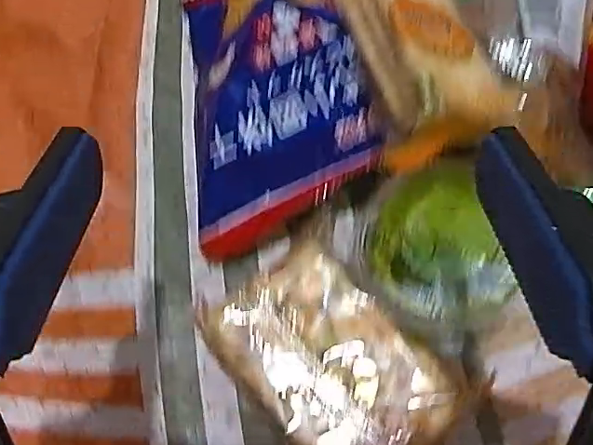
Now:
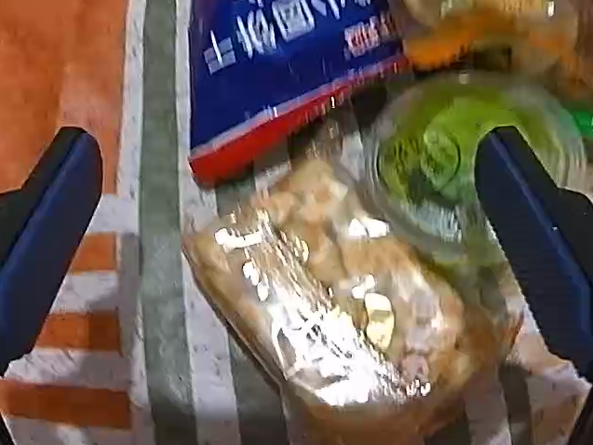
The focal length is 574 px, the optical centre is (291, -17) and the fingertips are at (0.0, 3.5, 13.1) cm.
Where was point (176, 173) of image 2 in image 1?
[187, 255]
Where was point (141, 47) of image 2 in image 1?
[150, 135]
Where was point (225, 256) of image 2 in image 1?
[233, 329]
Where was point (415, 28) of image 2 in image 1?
[395, 133]
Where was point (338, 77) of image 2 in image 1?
[330, 166]
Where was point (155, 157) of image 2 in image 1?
[168, 237]
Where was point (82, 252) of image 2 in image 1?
[104, 321]
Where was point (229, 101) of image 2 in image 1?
[233, 189]
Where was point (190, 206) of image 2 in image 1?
[200, 281]
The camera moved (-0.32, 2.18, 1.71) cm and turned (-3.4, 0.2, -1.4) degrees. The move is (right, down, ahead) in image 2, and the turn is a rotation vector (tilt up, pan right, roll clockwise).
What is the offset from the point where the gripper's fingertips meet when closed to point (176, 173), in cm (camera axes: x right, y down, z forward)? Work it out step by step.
Same point in image 1: (187, 255)
Lens distortion: too large to triangulate
Depth by eye ≈ 16.8 cm
Right of the camera ≈ -3.6 cm
Down from the camera ≈ 5.9 cm
From the fingertips = (right, down, depth) − fingertips = (-3.6, 5.9, 16.8) − (0.0, 3.5, 13.1) = (-3.6, 2.4, 3.7) cm
Would the fingertips close on that exact spot? no
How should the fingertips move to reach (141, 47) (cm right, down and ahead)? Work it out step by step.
Same point in image 1: (150, 135)
Lens distortion: too large to triangulate
Depth by eye ≈ 20.3 cm
Right of the camera ≈ -5.5 cm
Down from the camera ≈ 2.3 cm
From the fingertips = (right, down, depth) − fingertips = (-5.5, 2.3, 20.3) − (0.0, 3.5, 13.1) = (-5.5, -1.2, 7.2) cm
Would the fingertips close on that exact spot? no
